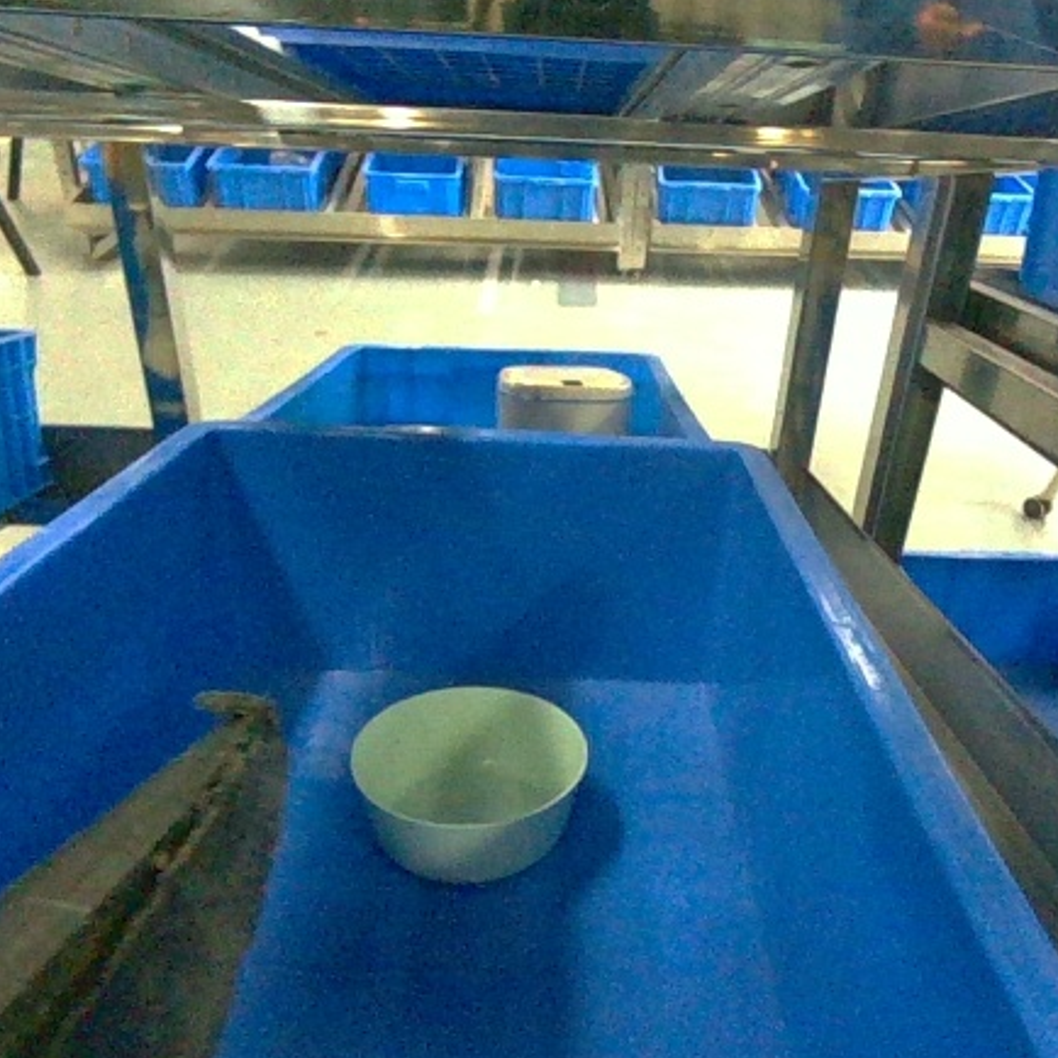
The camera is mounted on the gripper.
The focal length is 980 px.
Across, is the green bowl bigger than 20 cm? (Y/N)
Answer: N
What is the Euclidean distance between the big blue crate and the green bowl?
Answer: 23.7 cm
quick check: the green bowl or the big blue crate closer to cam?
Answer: The big blue crate
